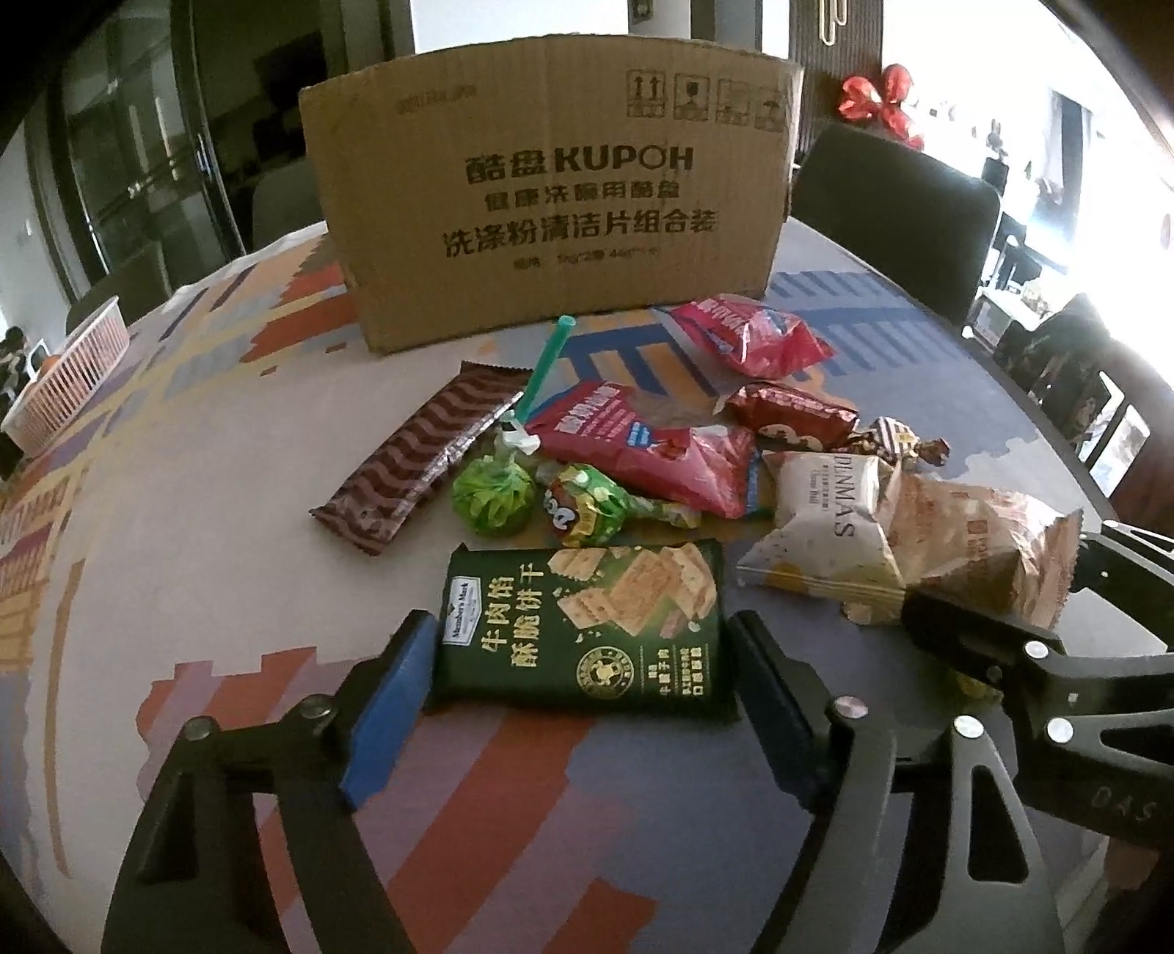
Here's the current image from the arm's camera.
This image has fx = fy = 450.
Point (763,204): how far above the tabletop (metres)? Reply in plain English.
Its height is 0.065 metres.

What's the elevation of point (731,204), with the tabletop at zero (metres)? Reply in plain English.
Its height is 0.064 metres.

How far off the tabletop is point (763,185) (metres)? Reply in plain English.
Its height is 0.076 metres.

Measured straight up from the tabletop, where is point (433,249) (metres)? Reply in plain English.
It's 0.055 metres up.

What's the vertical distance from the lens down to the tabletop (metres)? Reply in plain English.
The camera is at 0.122 metres.

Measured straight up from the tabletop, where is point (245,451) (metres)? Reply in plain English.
It's 0.000 metres up.

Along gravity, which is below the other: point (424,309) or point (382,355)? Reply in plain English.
Point (382,355) is lower.

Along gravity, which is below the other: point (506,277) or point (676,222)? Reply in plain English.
Point (506,277) is lower.

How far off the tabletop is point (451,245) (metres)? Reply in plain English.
Its height is 0.055 metres.

